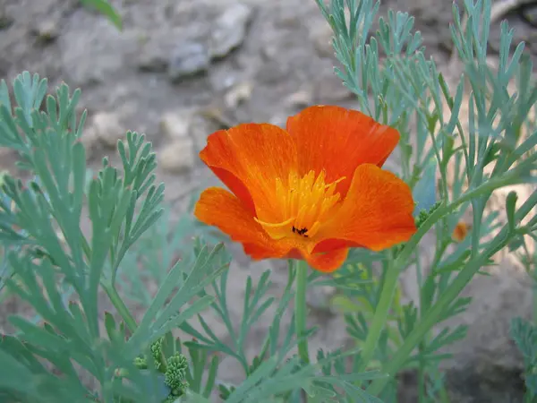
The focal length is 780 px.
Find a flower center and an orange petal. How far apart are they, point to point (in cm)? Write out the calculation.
Flower center: pixel (302, 205), depth ≈ 20.4 cm
Orange petal: pixel (339, 141), depth ≈ 20.5 cm
Offset in the image plane ≈ 1.9 cm
Depth offset = 20.5 − 20.4 = 0.1 cm
Total distance = √(offset in the image plane² + depth offset²) = √(1.9² + 0.1²) = 1.9 cm
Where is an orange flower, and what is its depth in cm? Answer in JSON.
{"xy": [307, 186], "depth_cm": 20.7}
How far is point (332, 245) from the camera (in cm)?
17.9
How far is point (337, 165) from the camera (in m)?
0.207
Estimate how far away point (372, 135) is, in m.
0.197
